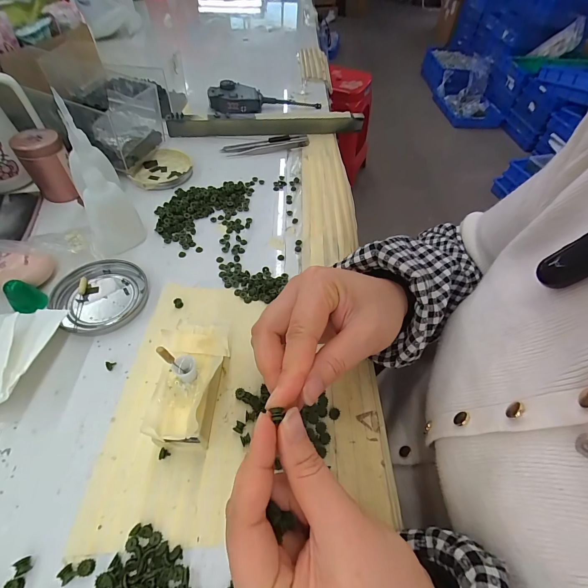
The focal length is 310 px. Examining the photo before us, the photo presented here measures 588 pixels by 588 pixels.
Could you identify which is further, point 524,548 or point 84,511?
point 84,511

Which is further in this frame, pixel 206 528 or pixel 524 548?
pixel 206 528

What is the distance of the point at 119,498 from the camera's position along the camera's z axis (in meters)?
0.20

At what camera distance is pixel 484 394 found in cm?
19.9

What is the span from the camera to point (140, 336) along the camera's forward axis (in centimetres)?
26.4

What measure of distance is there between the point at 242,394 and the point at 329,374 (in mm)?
89

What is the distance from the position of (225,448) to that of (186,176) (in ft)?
1.07

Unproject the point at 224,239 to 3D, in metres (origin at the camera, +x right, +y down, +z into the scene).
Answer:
(-0.076, -0.059, 0.337)

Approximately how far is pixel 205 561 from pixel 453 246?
32.6 cm

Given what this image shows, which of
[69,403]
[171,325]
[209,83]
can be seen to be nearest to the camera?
[69,403]

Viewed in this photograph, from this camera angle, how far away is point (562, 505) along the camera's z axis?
14.5 centimetres

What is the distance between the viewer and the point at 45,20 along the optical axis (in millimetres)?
447

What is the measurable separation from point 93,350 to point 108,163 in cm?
21.4

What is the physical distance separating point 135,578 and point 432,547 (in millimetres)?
164

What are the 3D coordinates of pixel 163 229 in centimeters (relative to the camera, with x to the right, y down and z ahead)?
(-14.2, -7.0, 33.8)

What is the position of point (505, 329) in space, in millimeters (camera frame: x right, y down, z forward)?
(139, 23, 204)

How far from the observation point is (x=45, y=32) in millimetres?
449

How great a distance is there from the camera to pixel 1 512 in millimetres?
188

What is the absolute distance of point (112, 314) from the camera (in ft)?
0.90

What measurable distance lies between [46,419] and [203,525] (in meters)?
0.13

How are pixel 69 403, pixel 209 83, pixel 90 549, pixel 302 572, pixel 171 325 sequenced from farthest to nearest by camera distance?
pixel 209 83, pixel 171 325, pixel 69 403, pixel 90 549, pixel 302 572

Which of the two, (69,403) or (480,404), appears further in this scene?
(69,403)

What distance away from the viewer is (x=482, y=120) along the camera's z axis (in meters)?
2.22
